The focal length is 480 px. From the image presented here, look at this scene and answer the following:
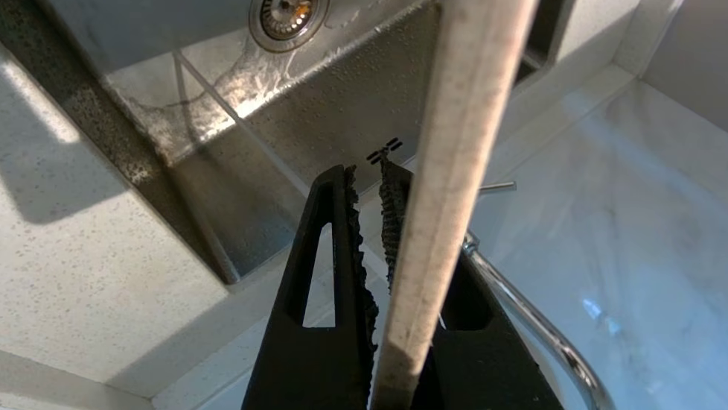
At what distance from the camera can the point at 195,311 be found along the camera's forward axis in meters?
0.502

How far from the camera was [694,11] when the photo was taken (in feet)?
2.134

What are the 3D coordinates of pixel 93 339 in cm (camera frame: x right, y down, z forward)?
(-25.2, 12.5, 42.0)

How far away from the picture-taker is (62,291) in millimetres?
354

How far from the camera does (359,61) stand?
0.706m

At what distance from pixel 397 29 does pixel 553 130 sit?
0.288m

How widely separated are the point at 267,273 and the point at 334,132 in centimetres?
21.3

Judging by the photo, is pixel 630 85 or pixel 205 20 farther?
pixel 630 85

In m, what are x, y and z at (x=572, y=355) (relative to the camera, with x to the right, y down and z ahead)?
(0.219, 0.160, 0.529)

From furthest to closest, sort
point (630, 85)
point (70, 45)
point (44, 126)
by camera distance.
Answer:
point (630, 85), point (70, 45), point (44, 126)

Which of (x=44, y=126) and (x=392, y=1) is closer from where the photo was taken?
(x=44, y=126)

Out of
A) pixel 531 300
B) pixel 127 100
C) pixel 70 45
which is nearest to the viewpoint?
pixel 70 45

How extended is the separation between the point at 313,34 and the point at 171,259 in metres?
0.382

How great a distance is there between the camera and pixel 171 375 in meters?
0.565

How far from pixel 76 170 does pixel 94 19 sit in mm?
237

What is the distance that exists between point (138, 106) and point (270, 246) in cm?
23.0

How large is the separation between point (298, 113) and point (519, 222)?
34.4cm

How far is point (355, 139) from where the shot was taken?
25.18 inches

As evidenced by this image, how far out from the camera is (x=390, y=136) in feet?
2.133

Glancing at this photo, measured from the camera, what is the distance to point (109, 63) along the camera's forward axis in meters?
0.486

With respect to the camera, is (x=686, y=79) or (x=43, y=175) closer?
(x=43, y=175)

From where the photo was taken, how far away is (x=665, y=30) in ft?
2.336

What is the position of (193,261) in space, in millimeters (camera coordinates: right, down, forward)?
(-164, 54, 443)
